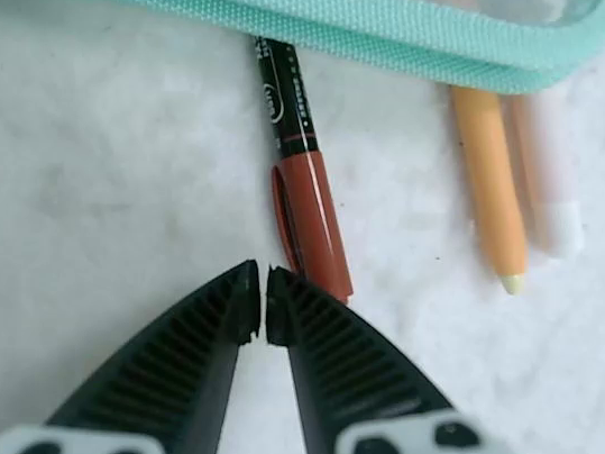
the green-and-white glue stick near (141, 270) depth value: no green-and-white glue stick in this image
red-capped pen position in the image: (302, 190)
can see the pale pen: yep
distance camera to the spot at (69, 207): 0.159 m
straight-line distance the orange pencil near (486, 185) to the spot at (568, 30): 0.057 m
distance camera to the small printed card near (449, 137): small printed card not found
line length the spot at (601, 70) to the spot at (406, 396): 0.168 m
